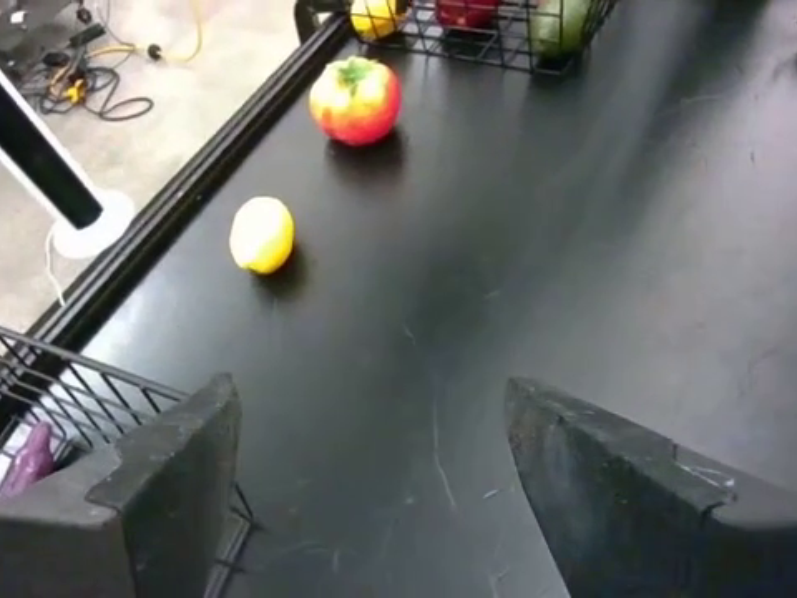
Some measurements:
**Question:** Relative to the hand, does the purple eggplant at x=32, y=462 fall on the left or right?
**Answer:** left

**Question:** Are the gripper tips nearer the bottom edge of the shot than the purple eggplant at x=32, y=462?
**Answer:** no

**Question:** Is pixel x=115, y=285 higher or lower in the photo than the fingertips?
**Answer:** higher

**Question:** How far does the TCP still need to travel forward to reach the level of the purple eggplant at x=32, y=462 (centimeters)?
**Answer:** 21.8

